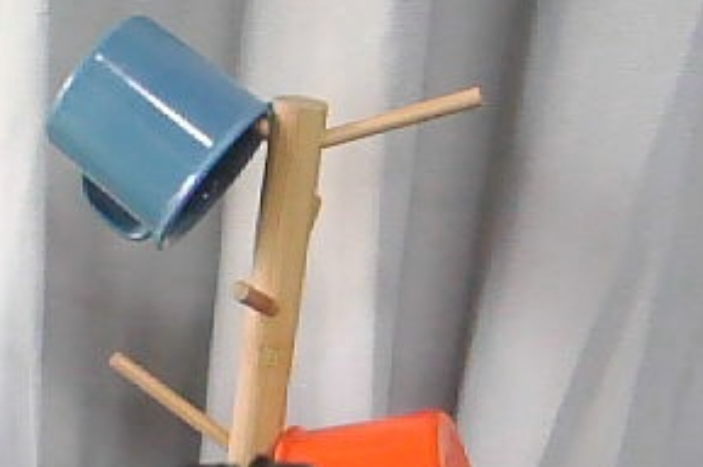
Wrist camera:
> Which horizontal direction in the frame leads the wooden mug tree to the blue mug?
left
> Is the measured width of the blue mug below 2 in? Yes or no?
No.
